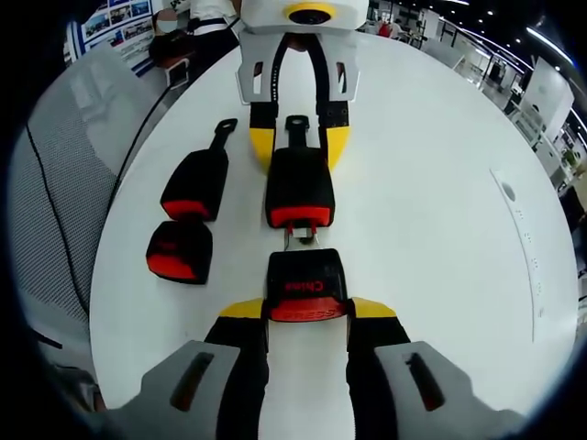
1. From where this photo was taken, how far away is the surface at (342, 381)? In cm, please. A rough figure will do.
10 cm
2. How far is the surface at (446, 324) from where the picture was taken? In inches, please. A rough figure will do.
5 in
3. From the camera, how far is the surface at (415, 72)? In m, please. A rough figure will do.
0.39 m
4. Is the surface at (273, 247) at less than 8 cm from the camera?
nope
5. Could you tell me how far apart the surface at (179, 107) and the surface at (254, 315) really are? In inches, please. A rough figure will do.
16 in
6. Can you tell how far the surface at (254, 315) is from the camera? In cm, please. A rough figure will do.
8 cm
